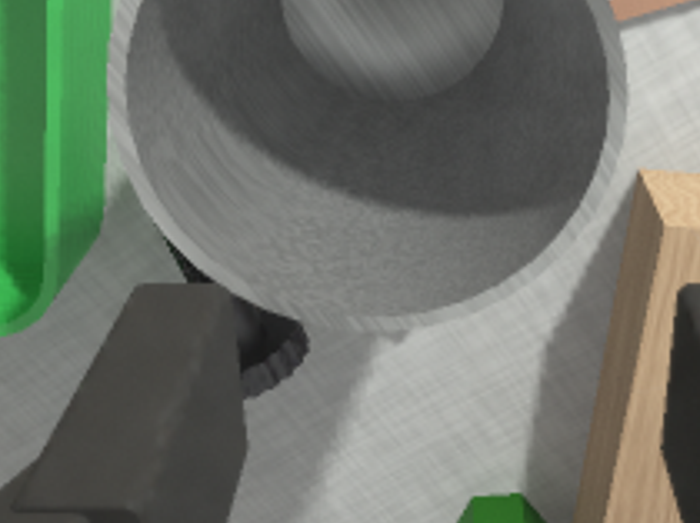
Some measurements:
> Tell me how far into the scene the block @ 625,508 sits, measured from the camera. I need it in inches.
10.0 in
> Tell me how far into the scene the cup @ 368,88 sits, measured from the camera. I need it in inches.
9.1 in
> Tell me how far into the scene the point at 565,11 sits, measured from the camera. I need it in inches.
6.3 in
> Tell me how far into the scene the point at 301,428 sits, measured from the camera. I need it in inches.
11.4 in
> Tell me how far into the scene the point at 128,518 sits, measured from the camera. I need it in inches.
3.2 in
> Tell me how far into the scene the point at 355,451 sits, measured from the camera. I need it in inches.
11.5 in
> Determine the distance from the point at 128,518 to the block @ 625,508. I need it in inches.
7.8 in
